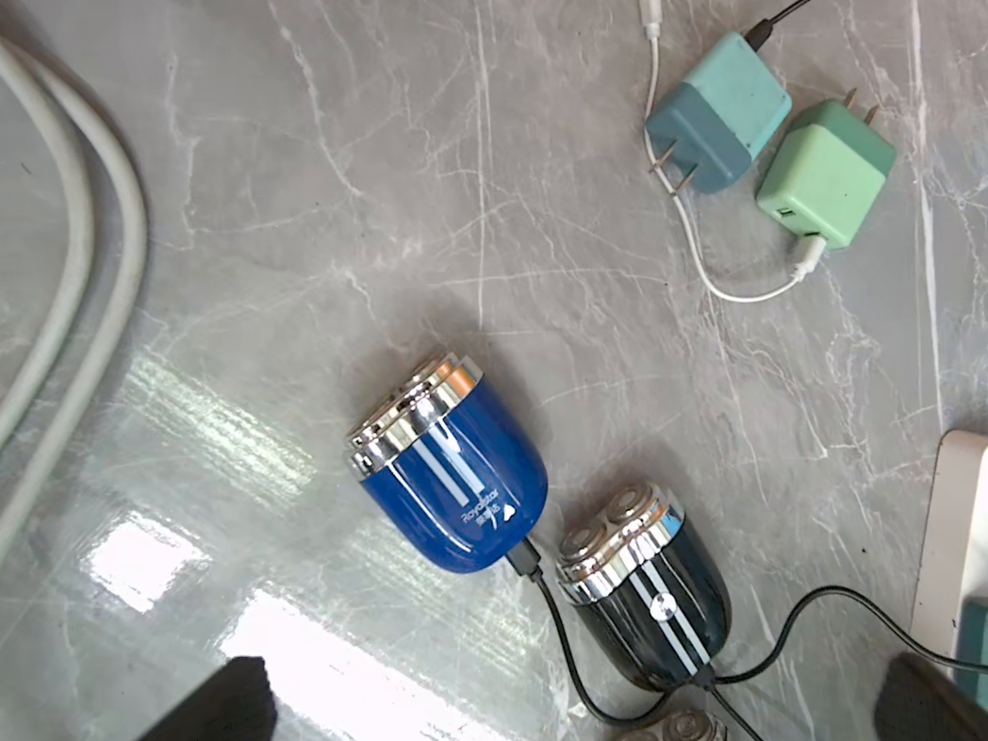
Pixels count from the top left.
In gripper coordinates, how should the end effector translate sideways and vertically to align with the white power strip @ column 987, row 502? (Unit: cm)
18.5 centimetres to the right; 10.8 centimetres down
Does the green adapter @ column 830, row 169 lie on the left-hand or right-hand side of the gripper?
right
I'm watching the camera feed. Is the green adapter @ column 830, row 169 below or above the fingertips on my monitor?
above
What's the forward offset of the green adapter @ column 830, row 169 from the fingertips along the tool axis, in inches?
about 7.9 inches
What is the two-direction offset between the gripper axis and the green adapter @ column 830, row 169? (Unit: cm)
10.4 centimetres to the right; 2.5 centimetres up
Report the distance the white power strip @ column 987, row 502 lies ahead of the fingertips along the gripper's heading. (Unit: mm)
about 162 millimetres
